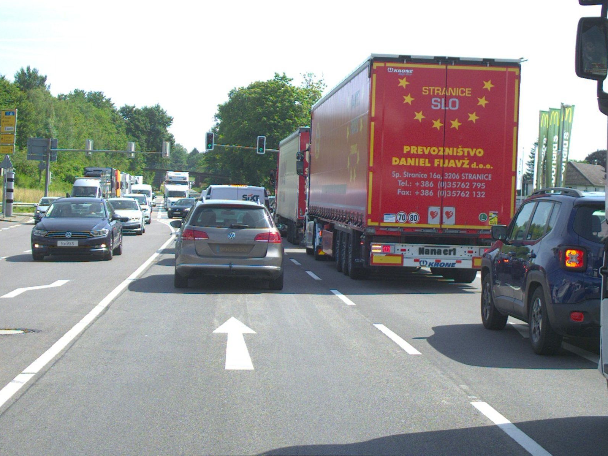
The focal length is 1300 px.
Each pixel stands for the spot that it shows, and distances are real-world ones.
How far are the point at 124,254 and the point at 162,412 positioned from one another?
2188 centimetres

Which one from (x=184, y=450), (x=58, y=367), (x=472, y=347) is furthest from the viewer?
(x=472, y=347)

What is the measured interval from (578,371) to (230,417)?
156 inches

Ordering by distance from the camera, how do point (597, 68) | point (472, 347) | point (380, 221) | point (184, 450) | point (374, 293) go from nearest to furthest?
point (184, 450)
point (597, 68)
point (472, 347)
point (374, 293)
point (380, 221)

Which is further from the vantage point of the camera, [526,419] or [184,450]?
[526,419]

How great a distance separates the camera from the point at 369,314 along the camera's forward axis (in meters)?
17.0

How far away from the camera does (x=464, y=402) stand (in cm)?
973

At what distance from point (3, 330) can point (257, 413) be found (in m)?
5.76

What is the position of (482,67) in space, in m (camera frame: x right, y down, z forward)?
(3.03, -2.69, 22.07)

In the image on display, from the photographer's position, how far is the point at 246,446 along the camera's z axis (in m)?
7.92

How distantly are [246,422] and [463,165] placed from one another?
1393 centimetres

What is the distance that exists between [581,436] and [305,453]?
1.88 meters

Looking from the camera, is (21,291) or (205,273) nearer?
(21,291)

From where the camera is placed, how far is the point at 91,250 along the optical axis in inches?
1185

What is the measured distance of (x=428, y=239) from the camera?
2587 cm

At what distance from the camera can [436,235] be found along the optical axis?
25823 mm

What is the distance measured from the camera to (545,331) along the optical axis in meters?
12.9

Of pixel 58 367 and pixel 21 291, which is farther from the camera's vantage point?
pixel 21 291

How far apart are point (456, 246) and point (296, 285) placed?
9.48 feet

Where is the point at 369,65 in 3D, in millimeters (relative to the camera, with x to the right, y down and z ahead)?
(1223, -2992, 24203)

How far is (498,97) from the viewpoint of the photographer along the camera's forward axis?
2212 centimetres

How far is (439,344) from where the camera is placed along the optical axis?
44.6 feet

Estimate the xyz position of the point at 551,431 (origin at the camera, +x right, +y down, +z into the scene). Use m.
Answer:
(1.62, 1.33, 8.57)
